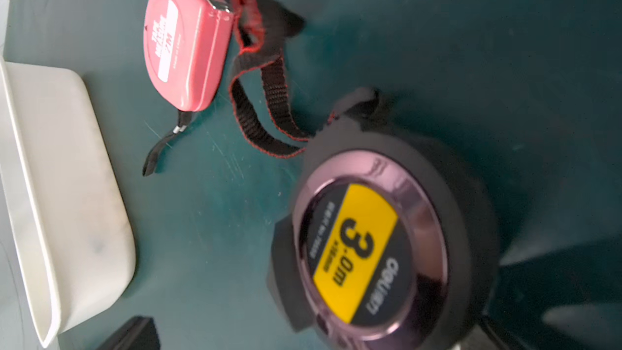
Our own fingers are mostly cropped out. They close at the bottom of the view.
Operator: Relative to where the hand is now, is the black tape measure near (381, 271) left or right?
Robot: Right
